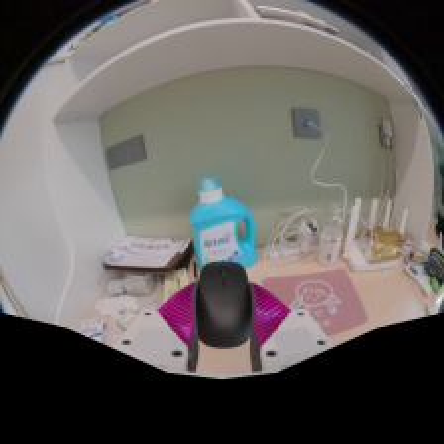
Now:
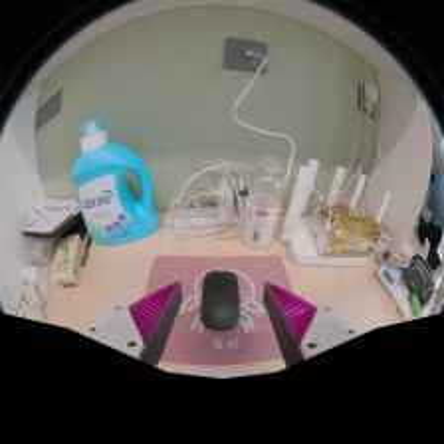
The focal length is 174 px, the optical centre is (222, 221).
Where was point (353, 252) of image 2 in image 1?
[388, 257]
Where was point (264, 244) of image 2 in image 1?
[333, 261]
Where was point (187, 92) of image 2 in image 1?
[272, 157]
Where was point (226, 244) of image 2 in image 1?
[309, 265]
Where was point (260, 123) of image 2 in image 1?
[321, 177]
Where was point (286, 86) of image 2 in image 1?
[334, 145]
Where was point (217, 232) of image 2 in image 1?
[301, 258]
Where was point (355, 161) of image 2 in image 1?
[383, 190]
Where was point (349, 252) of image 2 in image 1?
[386, 257]
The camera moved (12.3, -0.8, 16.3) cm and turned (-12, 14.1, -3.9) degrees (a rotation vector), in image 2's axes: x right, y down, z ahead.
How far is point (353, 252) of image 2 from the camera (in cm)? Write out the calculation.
In image 1: (388, 257)
Lens distortion: too large to triangulate
Estimated depth ≈ 28.9 cm
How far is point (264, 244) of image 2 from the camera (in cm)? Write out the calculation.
In image 1: (333, 261)
Lens distortion: too large to triangulate
Estimated depth ≈ 35.2 cm
